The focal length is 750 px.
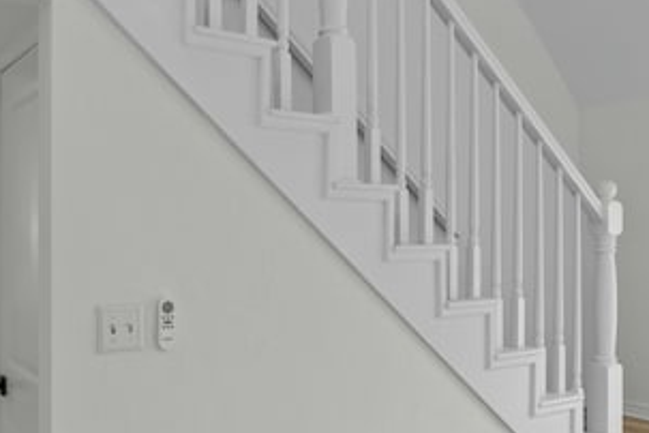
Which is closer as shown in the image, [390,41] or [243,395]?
[243,395]

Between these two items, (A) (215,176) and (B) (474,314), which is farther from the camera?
(B) (474,314)

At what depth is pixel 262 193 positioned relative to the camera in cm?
212

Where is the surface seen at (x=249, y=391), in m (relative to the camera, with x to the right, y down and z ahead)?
(-0.21, 0.49, 2.09)

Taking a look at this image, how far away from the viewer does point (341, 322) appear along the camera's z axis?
7.46 ft

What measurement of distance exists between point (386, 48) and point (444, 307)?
1.57 metres

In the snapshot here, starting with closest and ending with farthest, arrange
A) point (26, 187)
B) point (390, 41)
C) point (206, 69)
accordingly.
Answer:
point (206, 69)
point (26, 187)
point (390, 41)

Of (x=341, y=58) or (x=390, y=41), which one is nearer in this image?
(x=341, y=58)

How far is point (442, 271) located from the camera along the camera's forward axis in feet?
8.19

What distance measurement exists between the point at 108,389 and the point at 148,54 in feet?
2.81

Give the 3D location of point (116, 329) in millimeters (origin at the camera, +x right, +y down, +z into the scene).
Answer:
(-526, 285, 1872)

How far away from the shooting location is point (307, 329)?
2.20 meters

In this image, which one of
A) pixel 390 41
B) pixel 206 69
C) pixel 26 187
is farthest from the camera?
pixel 390 41

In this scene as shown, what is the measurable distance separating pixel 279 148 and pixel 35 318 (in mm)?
906

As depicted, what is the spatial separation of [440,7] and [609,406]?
1727 millimetres

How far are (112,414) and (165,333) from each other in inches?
9.5

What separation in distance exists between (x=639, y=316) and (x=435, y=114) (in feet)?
5.27

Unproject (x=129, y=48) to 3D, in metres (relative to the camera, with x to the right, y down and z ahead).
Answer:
(-0.50, -0.43, 1.91)

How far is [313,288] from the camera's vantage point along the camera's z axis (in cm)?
221

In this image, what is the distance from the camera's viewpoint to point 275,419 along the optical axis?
84.1 inches

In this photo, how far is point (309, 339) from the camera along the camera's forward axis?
2.20 metres

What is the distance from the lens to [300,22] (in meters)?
3.19

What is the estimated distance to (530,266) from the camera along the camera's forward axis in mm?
4205
